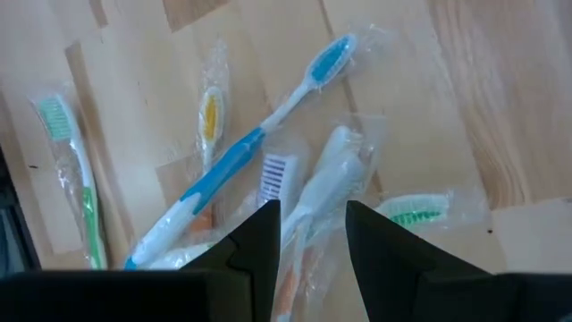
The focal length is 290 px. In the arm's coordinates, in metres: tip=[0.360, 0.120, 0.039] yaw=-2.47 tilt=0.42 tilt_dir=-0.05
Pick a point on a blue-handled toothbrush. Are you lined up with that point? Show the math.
Blue-handled toothbrush: at (331, 61)
Where the gripper would land: (330, 192)
Error right in the image: about 0.000 m
Error up in the image: about 0.064 m
Image right, in the arm's axes = (cos(yaw), sin(yaw)) = (cos(-2.47), sin(-2.47)) = (-0.783, -0.622)
Image up, in the arm's axes = (-sin(yaw), cos(yaw)) = (0.622, -0.783)
Move = error right * image right + error up * image up = 0.000 * (-0.783, -0.622) + 0.064 * (0.622, -0.783) = (0.040, -0.050) m
Target = tip + move = (0.360, 0.120) + (0.040, -0.050) = (0.400, 0.070) m
Length of the move = sqrt(0.040^2 + (-0.050)^2) = 0.064 m
Lined up (within 0.02 m)? 0.064 >= 0.02, so no
